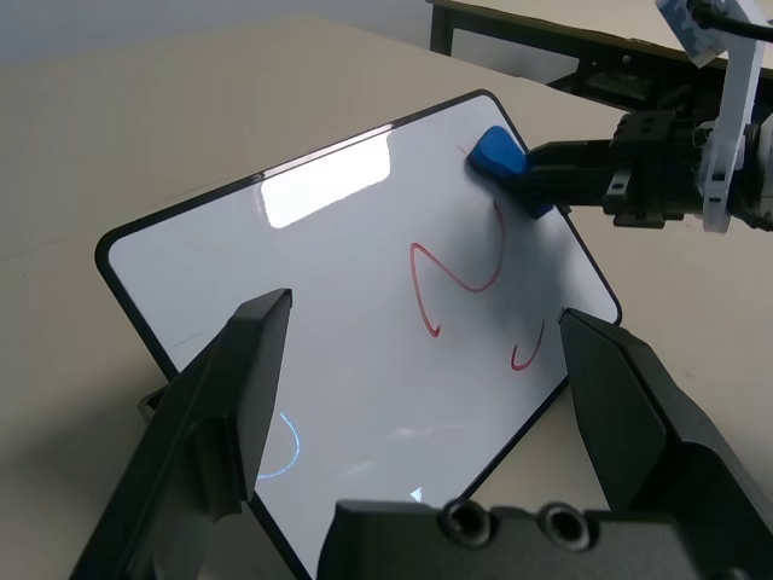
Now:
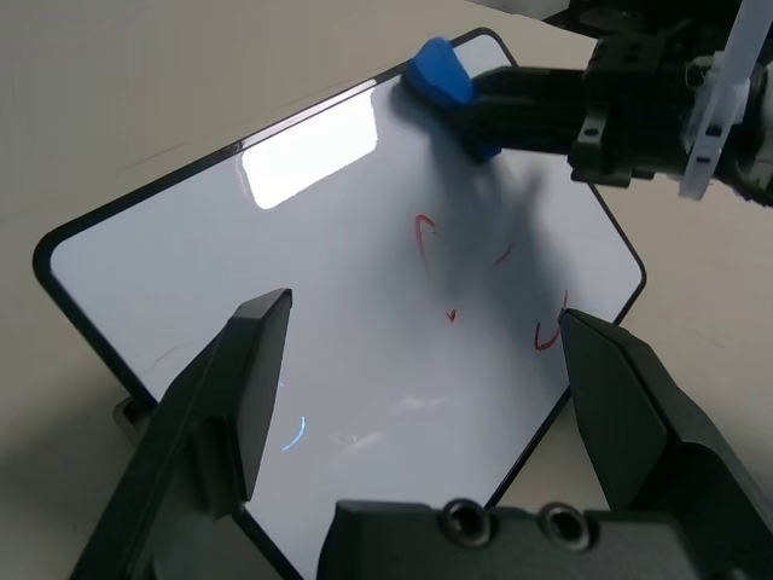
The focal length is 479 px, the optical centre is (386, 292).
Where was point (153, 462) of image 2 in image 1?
on the gripper
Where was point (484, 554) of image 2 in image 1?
on the gripper
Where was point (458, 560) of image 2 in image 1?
on the gripper
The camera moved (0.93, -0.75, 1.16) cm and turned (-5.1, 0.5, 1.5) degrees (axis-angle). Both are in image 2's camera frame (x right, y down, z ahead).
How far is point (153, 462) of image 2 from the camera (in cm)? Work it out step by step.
Match in image 1: it moves with the camera, so can't triangulate
Depth ≈ 6.8 cm
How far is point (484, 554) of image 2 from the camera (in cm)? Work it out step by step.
Match in image 1: it moves with the camera, so can't triangulate
Depth ≈ 5.5 cm
